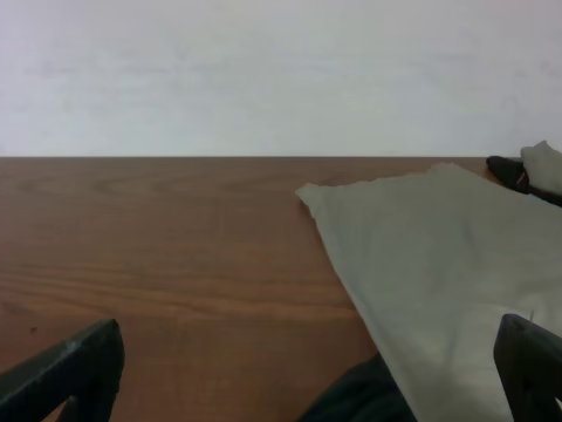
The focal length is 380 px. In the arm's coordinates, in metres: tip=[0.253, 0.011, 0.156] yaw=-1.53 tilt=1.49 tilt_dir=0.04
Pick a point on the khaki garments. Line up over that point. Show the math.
Khaki garments: pixel (485, 270)
Going straight down, the gripper lands: below the picture
Gap right in the picture ≈ 0.156 m
Gap up in the picture ≈ 0.209 m
Picture right, in the arm's axes = (cos(yaw), sin(yaw)) = (cos(-1.53), sin(-1.53)) = (0.041, -0.999)
Picture up, in the arm's axes = (-sin(yaw), cos(yaw)) = (0.999, 0.041)
Move = gap right × picture right + gap up × picture up = 0.156 × (0.041, -0.999) + 0.209 × (0.999, 0.041) = (0.215, -0.147) m
New position = tip + move = (0.253, 0.011) + (0.215, -0.147) = (0.468, -0.136) m
Length of the move = √(0.215² + (-0.147)²) = 0.260 m
Lined up before the move (within 0.02 m)? 0.260 ≥ 0.02, so no
